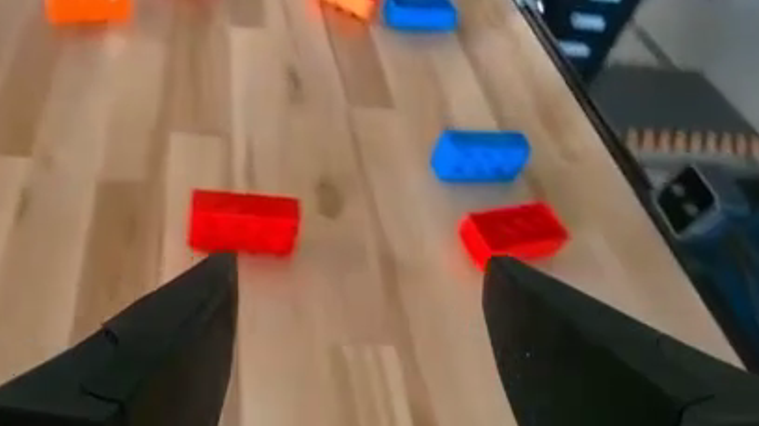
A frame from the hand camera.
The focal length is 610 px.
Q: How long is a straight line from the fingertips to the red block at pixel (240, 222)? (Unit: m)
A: 0.241 m
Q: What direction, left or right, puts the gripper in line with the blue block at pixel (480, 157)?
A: right
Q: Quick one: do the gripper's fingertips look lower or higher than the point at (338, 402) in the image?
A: higher
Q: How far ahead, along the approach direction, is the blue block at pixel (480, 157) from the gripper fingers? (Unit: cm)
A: 31.2 cm
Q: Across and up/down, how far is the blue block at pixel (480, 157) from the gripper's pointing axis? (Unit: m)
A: right 0.105 m / down 0.075 m
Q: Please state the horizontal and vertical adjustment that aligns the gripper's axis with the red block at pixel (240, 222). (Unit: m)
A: left 0.054 m / down 0.085 m
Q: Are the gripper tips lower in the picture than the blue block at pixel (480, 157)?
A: yes
